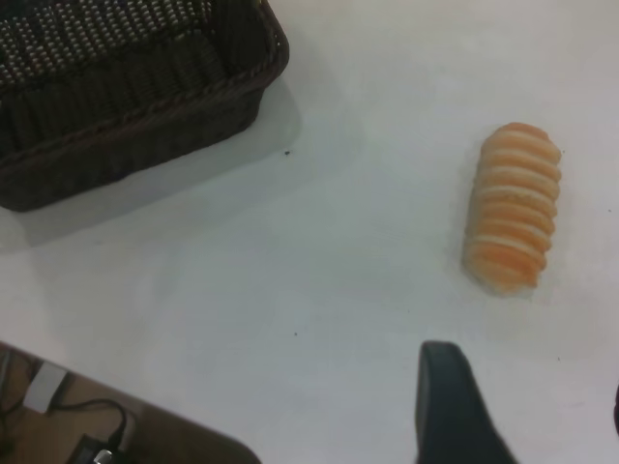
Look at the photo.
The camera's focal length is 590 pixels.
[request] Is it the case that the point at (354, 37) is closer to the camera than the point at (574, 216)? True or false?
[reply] false
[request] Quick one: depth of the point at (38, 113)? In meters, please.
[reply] 0.53 meters
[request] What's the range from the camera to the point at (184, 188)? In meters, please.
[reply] 0.51 meters
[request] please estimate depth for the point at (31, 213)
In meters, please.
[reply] 0.51 meters
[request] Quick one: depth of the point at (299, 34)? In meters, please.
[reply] 0.59 meters
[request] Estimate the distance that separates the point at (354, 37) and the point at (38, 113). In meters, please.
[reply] 0.31 meters
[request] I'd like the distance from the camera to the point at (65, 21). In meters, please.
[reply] 0.51 meters
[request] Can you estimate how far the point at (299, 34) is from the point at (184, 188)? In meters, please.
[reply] 0.21 meters
